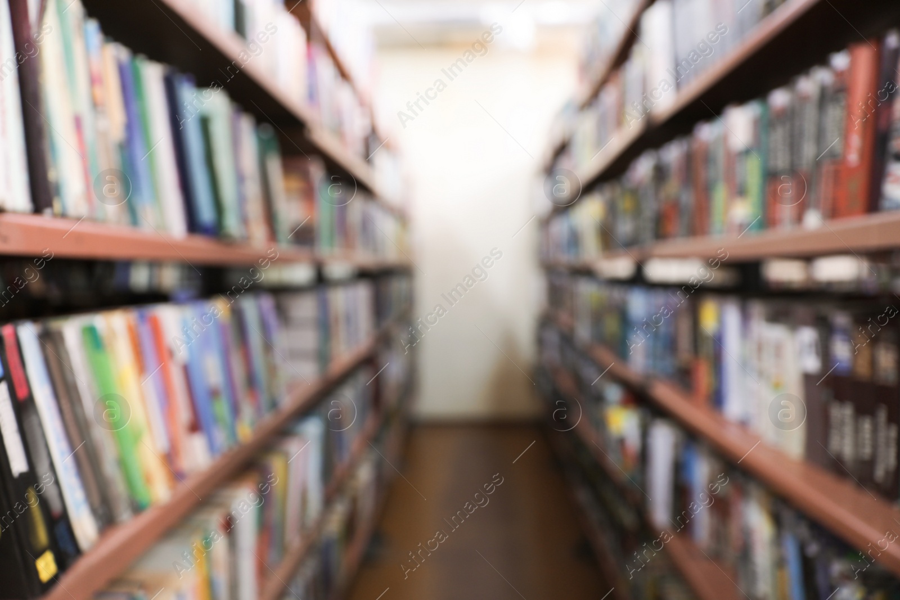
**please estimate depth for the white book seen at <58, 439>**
approx. 26 in

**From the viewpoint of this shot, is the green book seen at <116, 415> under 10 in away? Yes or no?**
no

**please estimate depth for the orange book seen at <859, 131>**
approx. 31 in

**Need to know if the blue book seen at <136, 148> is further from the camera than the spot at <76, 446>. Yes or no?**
yes

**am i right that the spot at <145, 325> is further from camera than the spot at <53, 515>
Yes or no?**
yes

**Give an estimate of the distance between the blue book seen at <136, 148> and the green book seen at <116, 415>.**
approx. 12 in

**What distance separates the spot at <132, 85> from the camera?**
approx. 31 in

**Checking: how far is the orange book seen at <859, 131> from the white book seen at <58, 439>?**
approx. 35 in

